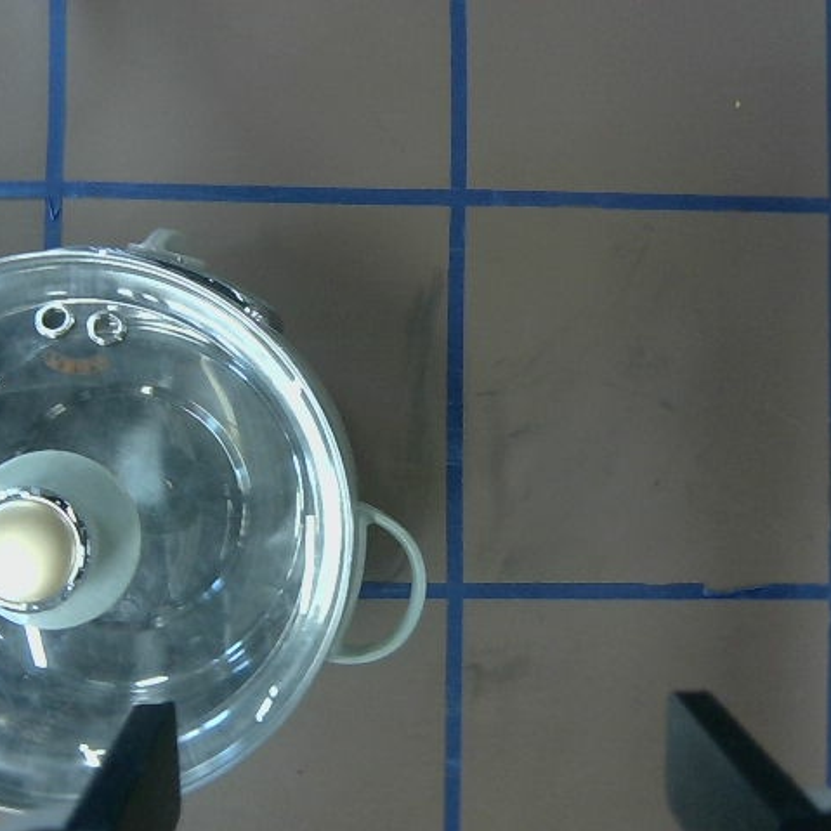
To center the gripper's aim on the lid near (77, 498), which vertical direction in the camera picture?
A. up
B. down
A.
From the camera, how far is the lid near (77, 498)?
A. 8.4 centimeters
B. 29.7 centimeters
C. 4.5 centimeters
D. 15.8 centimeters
B.
